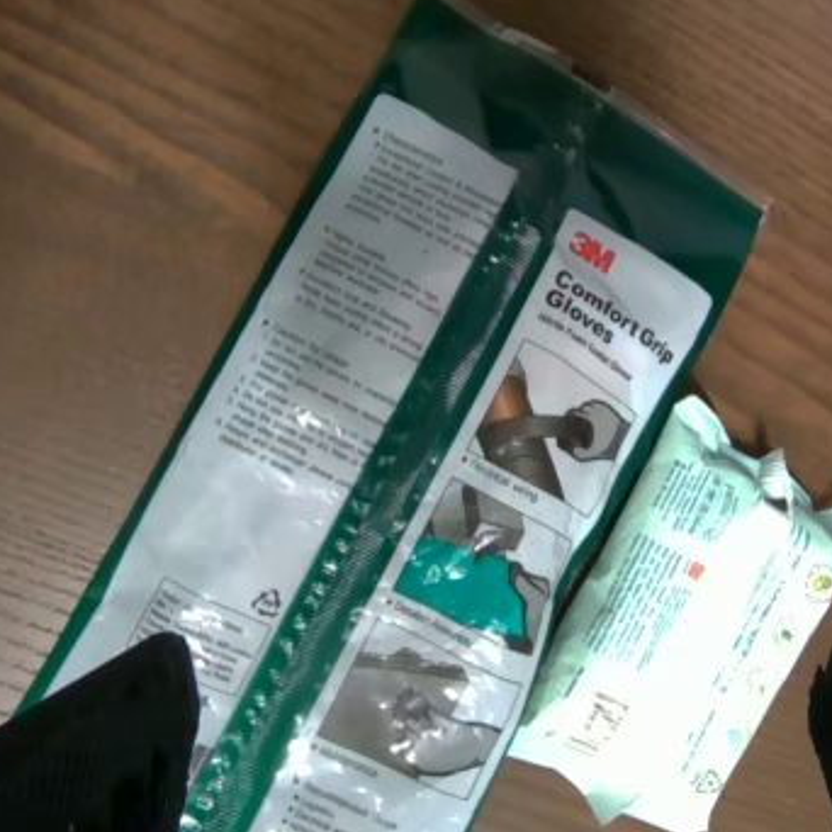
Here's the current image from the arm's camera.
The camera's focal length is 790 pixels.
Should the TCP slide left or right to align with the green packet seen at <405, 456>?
Easy: left.

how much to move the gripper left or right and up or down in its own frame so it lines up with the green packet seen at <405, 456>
Shift 1.1 inches to the left and 1.9 inches down.

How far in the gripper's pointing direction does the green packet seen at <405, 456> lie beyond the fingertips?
5.4 inches in the pointing direction.

